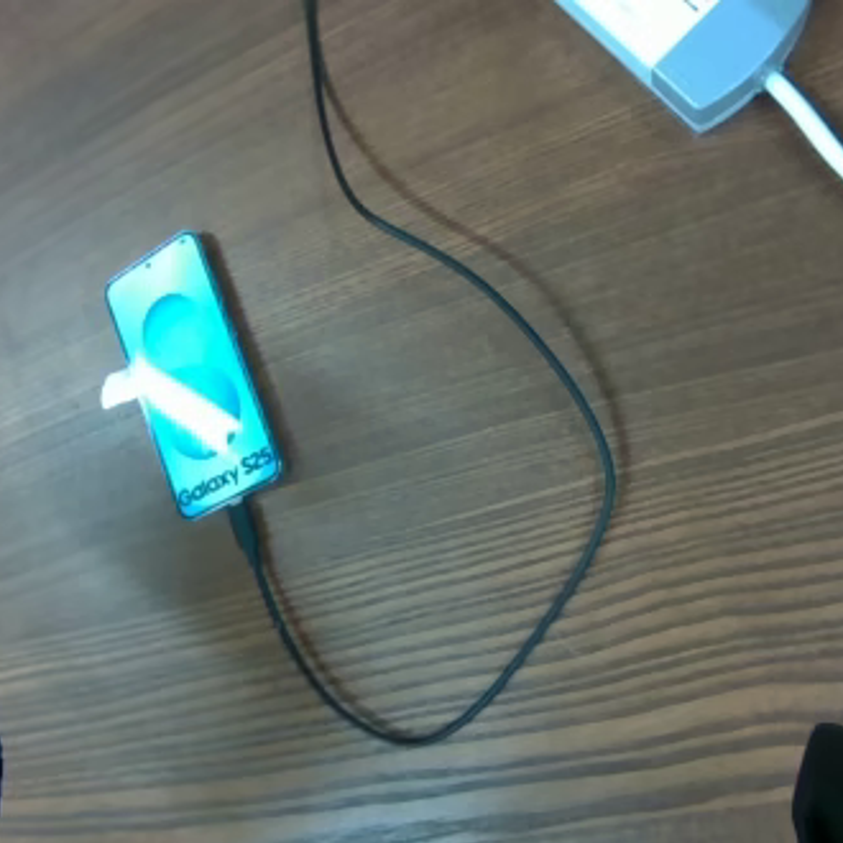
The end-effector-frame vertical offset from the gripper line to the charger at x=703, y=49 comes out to 3.3 inches up.
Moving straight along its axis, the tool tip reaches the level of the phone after 14.8 inches.
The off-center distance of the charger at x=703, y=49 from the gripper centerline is 4.8 inches to the right.
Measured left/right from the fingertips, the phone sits 5.1 inches to the left.
